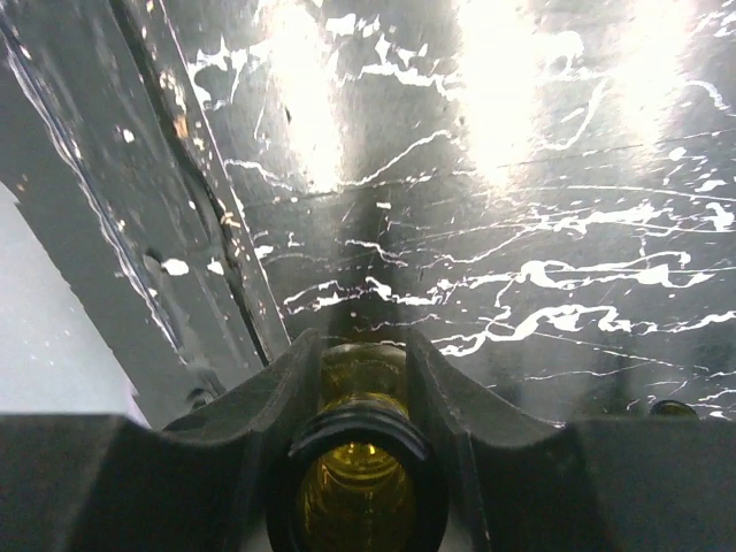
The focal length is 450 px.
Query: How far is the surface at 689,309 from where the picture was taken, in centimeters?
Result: 30.2 cm
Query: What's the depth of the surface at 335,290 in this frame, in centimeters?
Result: 31.3 cm
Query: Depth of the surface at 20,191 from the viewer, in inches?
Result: 11.3 in
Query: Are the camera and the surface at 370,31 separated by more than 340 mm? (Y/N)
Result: N
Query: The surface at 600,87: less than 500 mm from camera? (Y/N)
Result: Y
